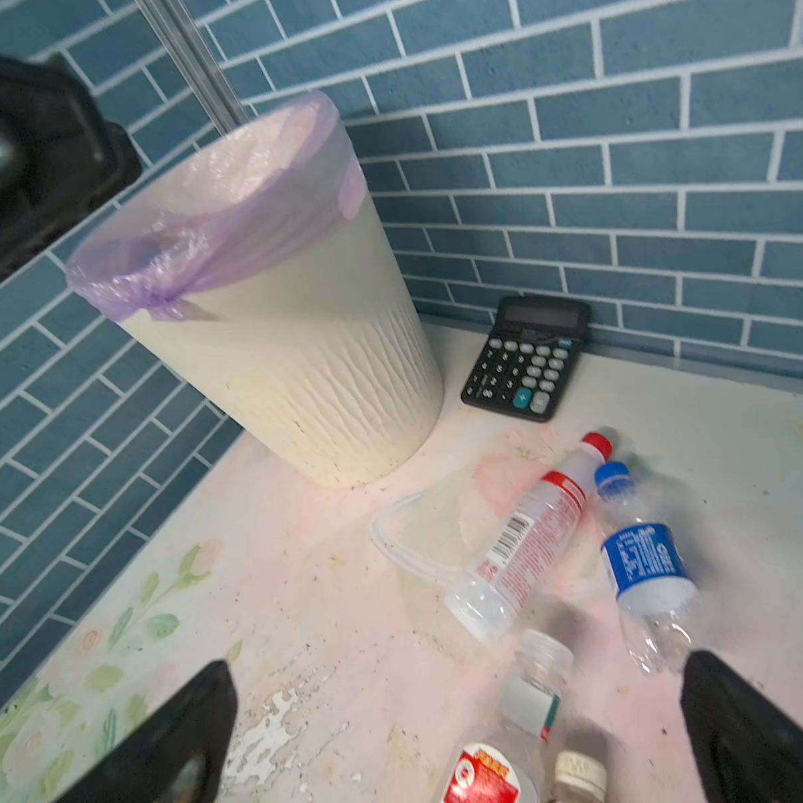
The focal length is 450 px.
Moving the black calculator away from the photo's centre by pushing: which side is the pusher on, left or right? left
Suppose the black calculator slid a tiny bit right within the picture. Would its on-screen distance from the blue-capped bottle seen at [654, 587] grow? no
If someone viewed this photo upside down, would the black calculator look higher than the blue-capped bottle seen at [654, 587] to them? no
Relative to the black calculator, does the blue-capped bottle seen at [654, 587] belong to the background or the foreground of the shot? the foreground
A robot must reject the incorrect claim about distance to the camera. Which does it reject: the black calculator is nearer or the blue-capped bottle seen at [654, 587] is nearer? the black calculator is nearer
